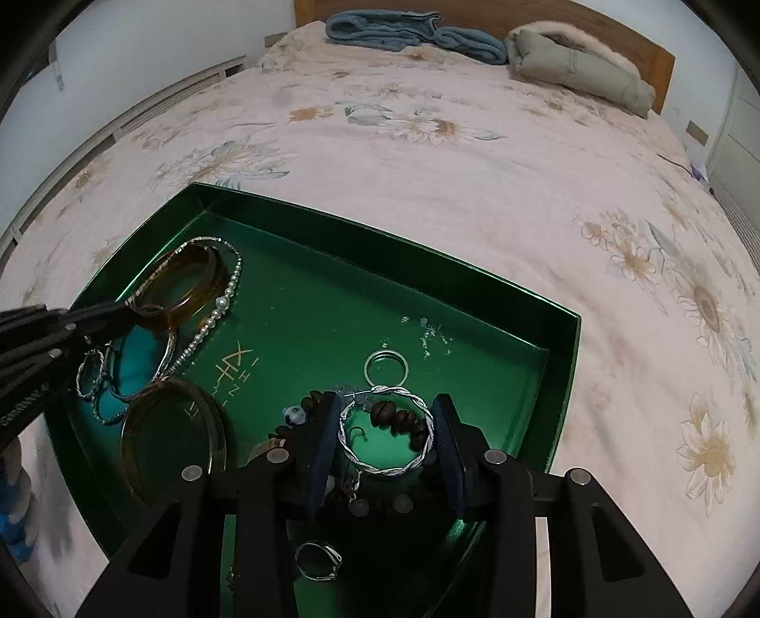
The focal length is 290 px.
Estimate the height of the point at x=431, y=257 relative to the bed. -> ~0.026m
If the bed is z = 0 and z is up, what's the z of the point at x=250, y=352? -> ~0.000m
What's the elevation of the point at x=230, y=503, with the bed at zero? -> ~0.053m
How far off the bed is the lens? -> ~0.126m
